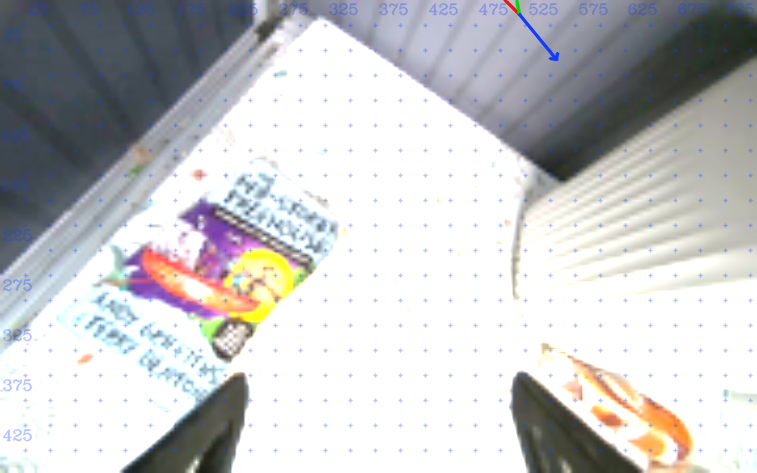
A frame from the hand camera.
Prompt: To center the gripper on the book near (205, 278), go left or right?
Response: left

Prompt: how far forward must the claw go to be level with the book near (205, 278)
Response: around 129 millimetres

